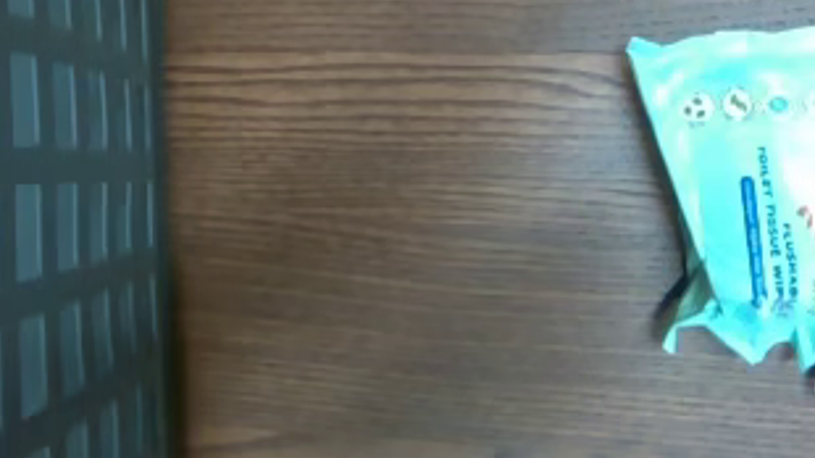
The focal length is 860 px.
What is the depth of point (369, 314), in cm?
36.3
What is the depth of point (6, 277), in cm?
22.1
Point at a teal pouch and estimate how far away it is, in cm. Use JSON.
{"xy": [740, 90], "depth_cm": 32.0}
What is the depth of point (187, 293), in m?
0.38
